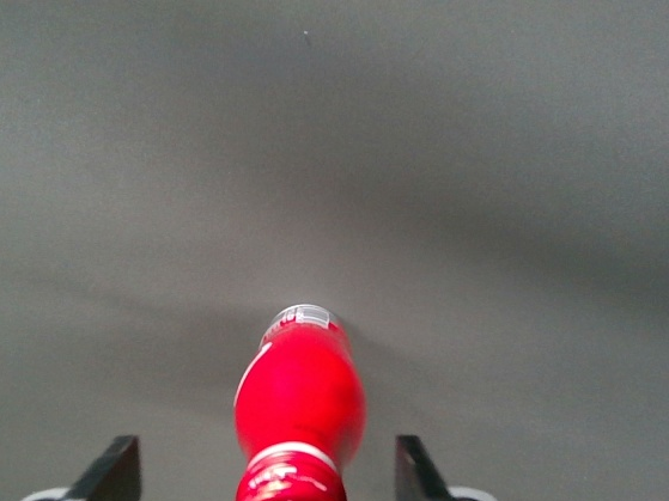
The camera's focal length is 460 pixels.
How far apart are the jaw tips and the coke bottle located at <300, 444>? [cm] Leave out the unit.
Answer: 3.3
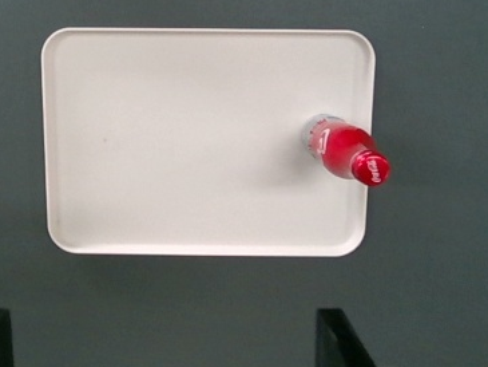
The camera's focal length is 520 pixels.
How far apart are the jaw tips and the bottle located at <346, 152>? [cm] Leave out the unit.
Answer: 33.1
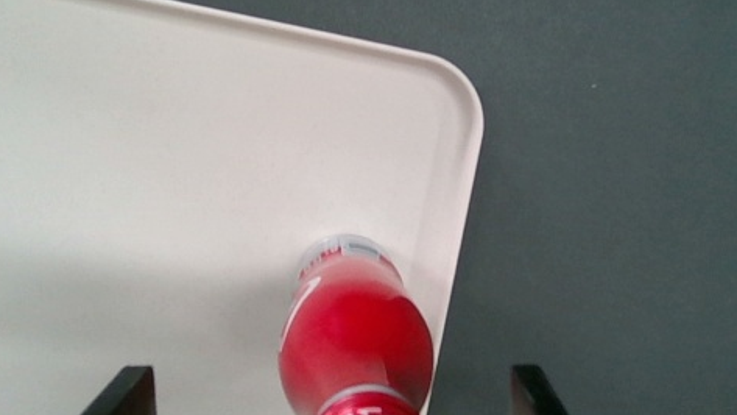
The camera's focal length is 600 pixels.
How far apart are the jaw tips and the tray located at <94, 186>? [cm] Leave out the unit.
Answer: 18.5
